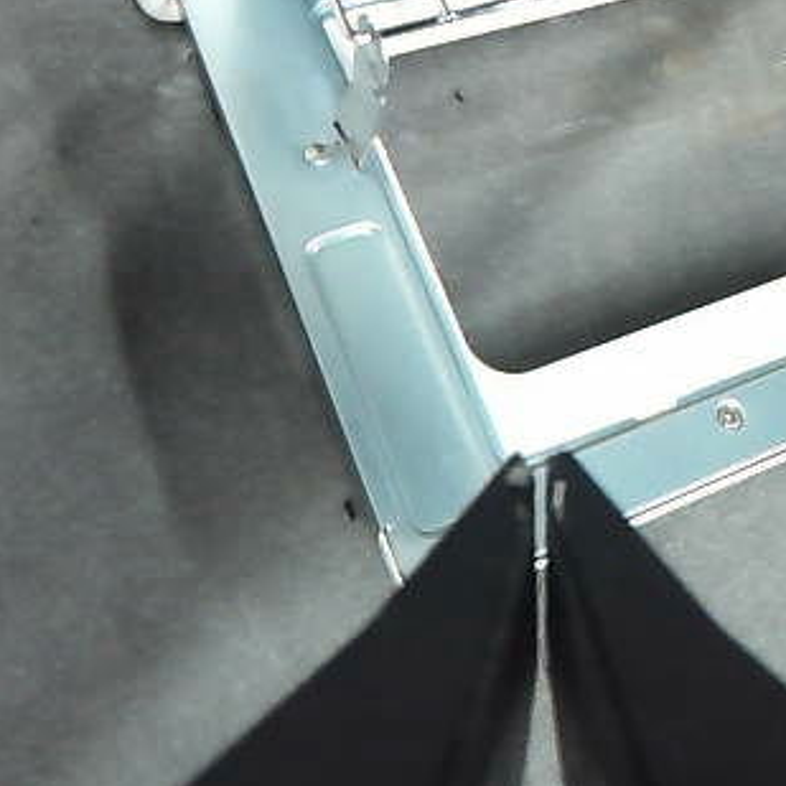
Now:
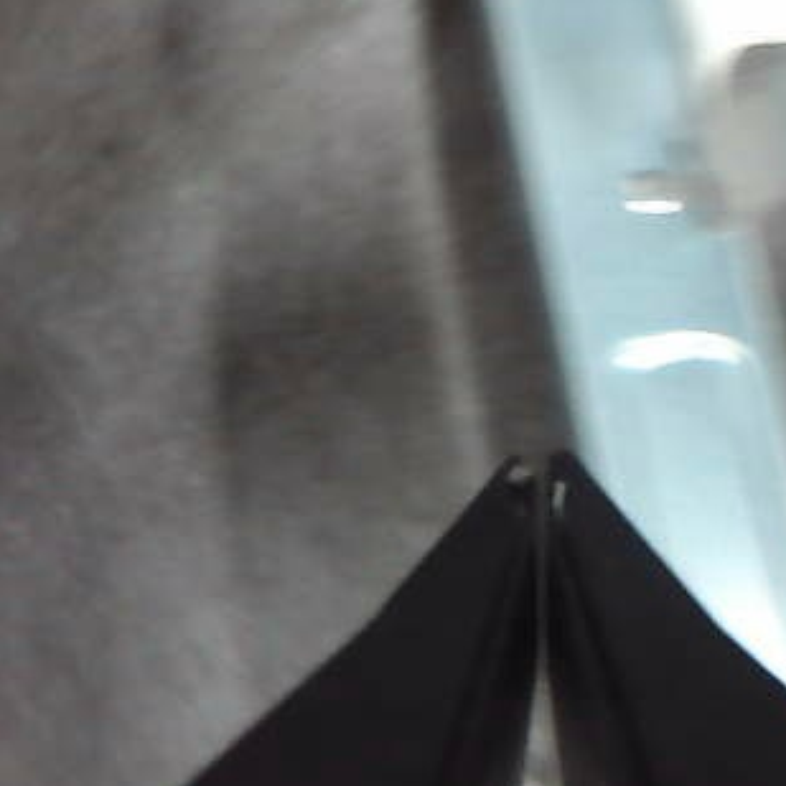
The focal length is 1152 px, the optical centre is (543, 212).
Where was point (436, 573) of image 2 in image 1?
on the gripper
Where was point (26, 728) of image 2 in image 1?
[40, 526]
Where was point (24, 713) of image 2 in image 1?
[37, 519]
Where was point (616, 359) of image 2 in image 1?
[306, 249]
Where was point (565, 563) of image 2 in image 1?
on the gripper
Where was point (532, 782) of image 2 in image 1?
[344, 513]
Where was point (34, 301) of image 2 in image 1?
[7, 307]
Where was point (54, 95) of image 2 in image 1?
[0, 196]
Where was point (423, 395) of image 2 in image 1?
[250, 316]
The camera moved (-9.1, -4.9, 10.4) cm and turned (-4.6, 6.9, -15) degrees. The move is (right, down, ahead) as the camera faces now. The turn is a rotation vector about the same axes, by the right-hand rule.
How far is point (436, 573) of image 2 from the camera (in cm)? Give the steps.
Match in image 1: it moves with the camera, so can't triangulate
Estimated depth ≈ 10.2 cm
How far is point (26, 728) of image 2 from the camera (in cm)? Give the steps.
Match in image 1: (40, 526)
Lens distortion: small
With the camera's turn undone = (40, 526) rotated by (4.6, -6.9, 15) degrees = (-182, 281)
Shift in y = 281 − 728 = -447 px
Pixels from centre = 281 − 212 = 69 px
Depth = (focal length × move down − pixels from centre × move ahead) ÷ shift = (1152 × (-4.9) − 69 × 10.4) ÷ (-447) = (-5644.8 − 717.6) ÷ (-447) = -6362.4 ÷ (-447) = 14.2 cm
